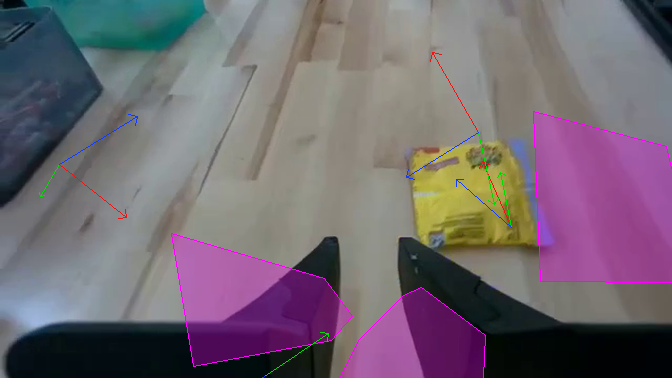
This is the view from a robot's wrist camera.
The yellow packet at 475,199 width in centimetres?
7.3 centimetres
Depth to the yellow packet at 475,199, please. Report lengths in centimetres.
20.4 centimetres
